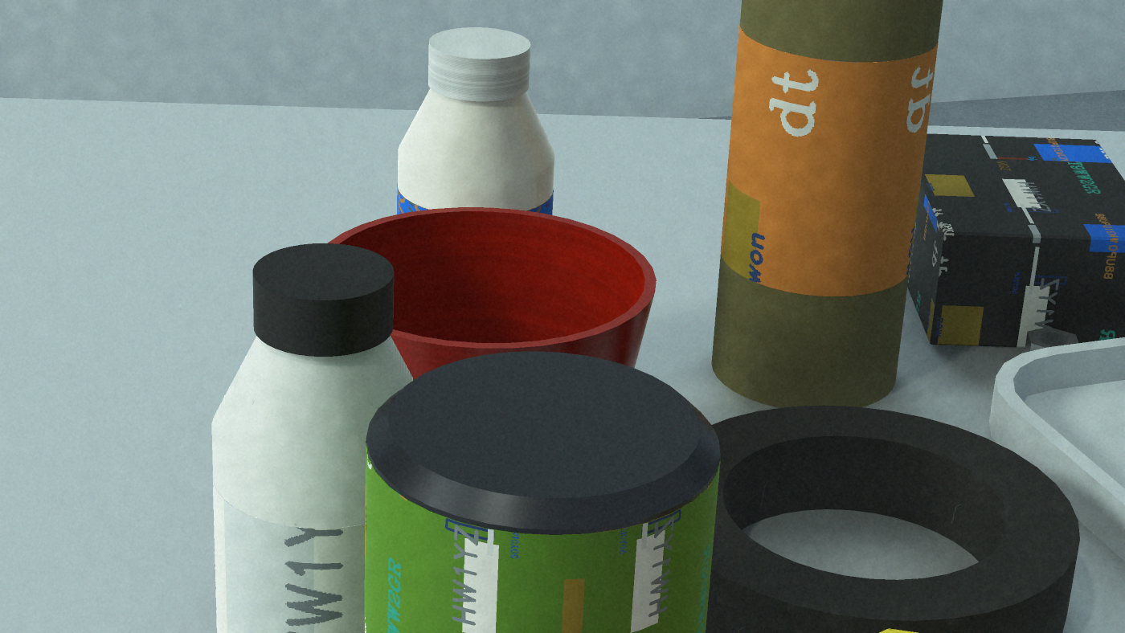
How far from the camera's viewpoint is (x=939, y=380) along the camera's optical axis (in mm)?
696

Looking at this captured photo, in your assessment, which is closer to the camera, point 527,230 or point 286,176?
point 527,230

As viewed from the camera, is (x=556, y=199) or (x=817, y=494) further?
(x=556, y=199)

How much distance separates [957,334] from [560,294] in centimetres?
17.4

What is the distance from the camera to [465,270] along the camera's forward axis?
24.02 inches

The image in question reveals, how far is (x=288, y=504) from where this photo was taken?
454 millimetres

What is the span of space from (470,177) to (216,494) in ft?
0.597

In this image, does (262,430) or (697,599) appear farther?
(262,430)

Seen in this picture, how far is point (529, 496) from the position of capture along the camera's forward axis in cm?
37.2

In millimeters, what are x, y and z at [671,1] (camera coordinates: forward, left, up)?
(3598, -183, 530)

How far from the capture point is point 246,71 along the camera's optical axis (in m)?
3.423

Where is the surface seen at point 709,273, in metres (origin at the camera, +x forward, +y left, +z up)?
(0.766, -0.052, 0.015)

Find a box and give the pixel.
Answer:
(1018, 240)

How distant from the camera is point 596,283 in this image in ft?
1.959

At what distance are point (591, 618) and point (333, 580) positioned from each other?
0.099m

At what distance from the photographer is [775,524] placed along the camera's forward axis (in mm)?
608

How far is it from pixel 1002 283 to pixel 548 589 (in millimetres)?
372

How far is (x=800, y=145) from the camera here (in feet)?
2.088
